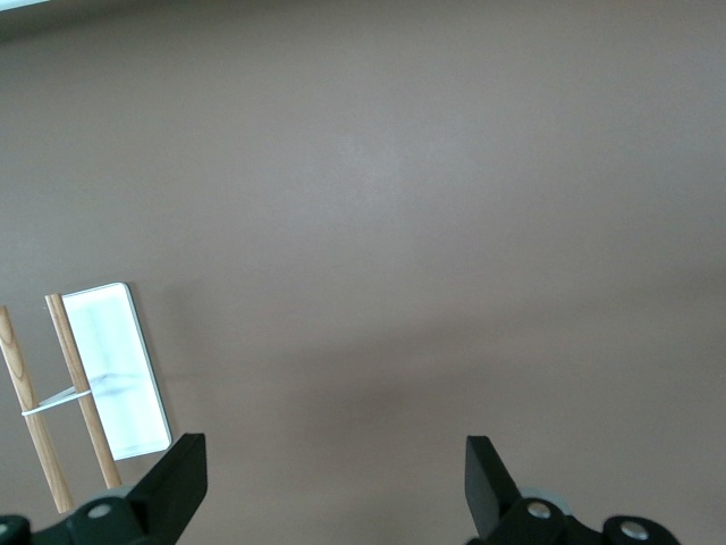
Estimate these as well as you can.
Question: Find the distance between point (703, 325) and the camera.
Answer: The camera is 0.562 metres from point (703, 325).

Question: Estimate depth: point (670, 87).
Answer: The camera is 0.534 metres from point (670, 87).

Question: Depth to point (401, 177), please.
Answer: 0.562 metres.

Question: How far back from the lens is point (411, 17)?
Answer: It's 0.541 metres away.

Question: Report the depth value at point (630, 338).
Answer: Around 0.569 metres.

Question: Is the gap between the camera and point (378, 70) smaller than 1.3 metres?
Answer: yes

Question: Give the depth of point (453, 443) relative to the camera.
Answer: Roughly 0.597 metres.

